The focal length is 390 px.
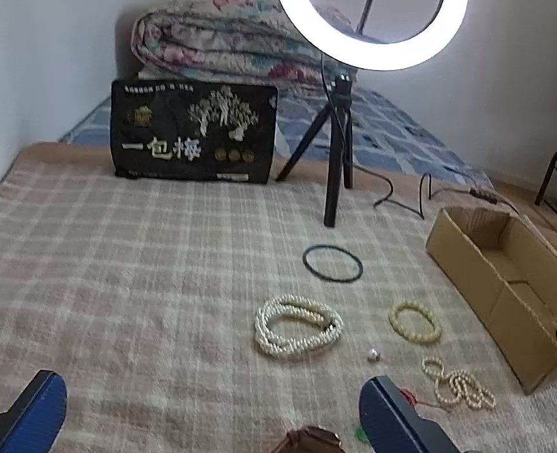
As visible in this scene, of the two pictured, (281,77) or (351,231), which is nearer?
(351,231)

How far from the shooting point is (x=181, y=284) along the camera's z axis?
36.4 cm

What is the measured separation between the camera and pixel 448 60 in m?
1.667

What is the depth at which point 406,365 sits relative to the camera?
1.073ft

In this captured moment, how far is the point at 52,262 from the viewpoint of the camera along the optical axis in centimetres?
35.0

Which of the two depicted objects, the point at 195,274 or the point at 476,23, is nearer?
the point at 195,274

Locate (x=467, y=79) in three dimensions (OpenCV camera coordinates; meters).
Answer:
(0.987, -0.755, 1.722)

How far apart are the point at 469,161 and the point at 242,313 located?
2.004m

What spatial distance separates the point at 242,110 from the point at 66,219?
281mm

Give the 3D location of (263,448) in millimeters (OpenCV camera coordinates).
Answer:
(-5, 153, 239)

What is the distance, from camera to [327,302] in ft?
1.254

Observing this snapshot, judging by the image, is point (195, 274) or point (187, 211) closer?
point (195, 274)

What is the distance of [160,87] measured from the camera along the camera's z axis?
1.641ft

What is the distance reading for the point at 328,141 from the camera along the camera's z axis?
34.88 inches

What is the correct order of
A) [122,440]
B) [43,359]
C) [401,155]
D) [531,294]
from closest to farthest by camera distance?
[122,440], [43,359], [531,294], [401,155]

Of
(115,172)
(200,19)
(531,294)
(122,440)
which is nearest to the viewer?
(122,440)

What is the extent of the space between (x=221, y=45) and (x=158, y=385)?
108.9 centimetres

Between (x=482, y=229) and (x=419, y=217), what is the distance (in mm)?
105

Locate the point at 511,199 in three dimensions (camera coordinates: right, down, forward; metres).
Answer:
(1.260, -0.178, 1.820)

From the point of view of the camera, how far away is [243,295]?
368mm

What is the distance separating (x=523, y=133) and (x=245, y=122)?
2.042 meters

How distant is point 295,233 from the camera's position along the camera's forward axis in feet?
1.584

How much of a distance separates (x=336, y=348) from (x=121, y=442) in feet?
0.649
